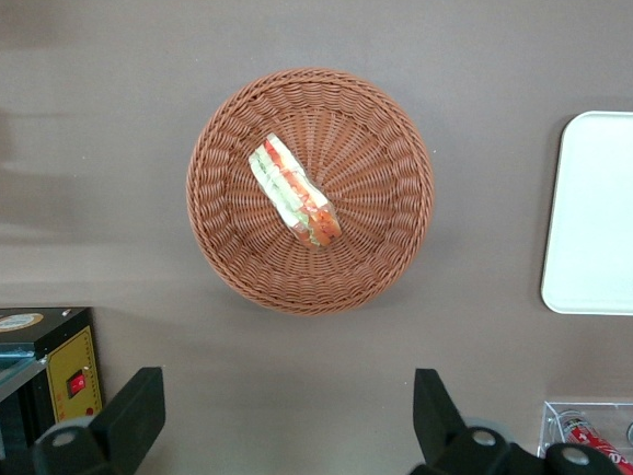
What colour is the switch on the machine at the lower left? The switch is red.
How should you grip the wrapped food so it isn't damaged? Gently, without squashing it.
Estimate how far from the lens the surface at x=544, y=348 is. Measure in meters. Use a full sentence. In this image, the depth of the surface at x=544, y=348 is roughly 0.587 m.
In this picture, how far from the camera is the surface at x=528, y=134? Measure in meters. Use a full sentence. The image puts the surface at x=528, y=134 at a depth of 0.530 m.
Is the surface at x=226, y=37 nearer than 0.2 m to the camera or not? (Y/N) N
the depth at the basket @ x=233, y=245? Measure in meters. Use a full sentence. The basket @ x=233, y=245 has a depth from the camera of 0.549 m.
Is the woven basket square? No, it's round.
